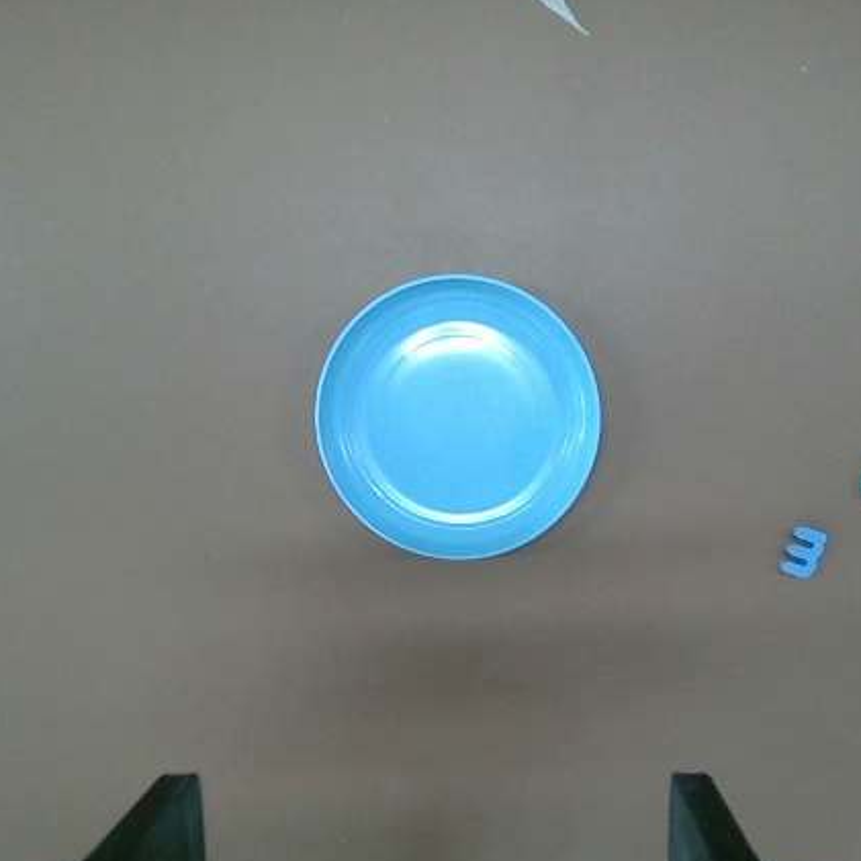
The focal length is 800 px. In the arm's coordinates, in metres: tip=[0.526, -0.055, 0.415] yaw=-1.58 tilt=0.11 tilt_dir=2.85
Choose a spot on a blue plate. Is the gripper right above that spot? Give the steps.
Blue plate: at (457, 405)
Going straight down, the gripper lands at: (491, 467)
Error right in the image ≈ -0.024 m
Error up in the image ≈ 0.045 m
Image right, in the arm's axes = (cos(yaw), sin(yaw)) = (cos(-1.58), sin(-1.58)) = (-0.009, -1.000)
Image up, in the arm's axes = (-sin(yaw), cos(yaw)) = (1.000, -0.009)
Move = error right × image right + error up × image up = -0.024 × (-0.009, -1.000) + 0.045 × (1.000, -0.009) = (0.045, 0.024) m
New position = tip + move = (0.526, -0.055) + (0.045, 0.024) = (0.571, -0.031) m
Length of the move = √(0.045² + 0.024²) = 0.051 m
Lined up (within 0.02 m)? 0.051 ≥ 0.02, so no
